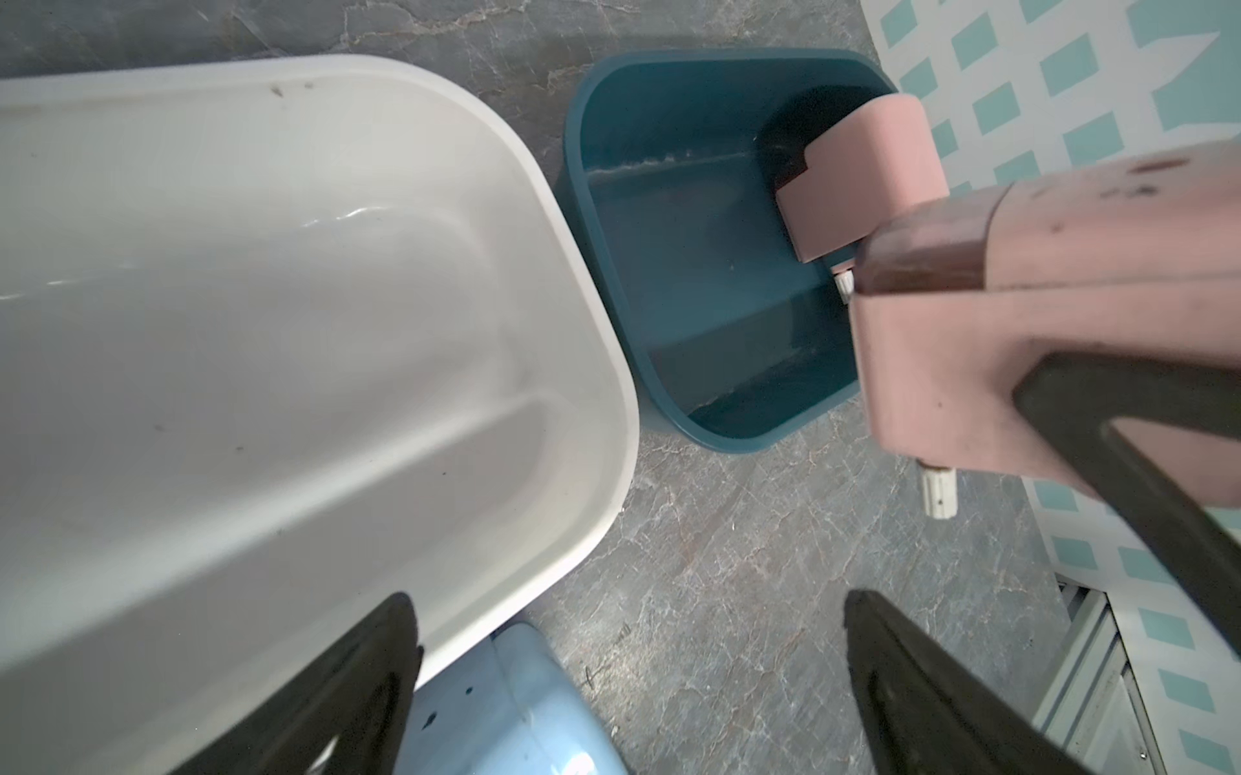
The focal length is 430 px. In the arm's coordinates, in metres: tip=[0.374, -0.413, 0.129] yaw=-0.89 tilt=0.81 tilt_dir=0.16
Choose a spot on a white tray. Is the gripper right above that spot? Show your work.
White tray: pixel (320, 410)
Spot straight below the gripper: (554, 575)
Error right in the image ~ -0.076 m
Error up in the image ~ 0.052 m
Image right, in the arm's axes = (cos(yaw), sin(yaw)) = (cos(-0.89), sin(-0.89)) = (0.629, -0.777)
Image up, in the arm's axes = (-sin(yaw), cos(yaw)) = (0.777, 0.629)
Move = error right * image right + error up * image up = -0.076 * (0.629, -0.777) + 0.052 * (0.777, 0.629) = (-0.007, 0.092) m
Goal = tip + move = (0.374, -0.413) + (-0.007, 0.092) = (0.367, -0.321) m
Length of the move = sqrt((-0.007)**2 + 0.092**2) = 0.092 m
Lined up (within 0.02 m)? 0.092 >= 0.02, so no
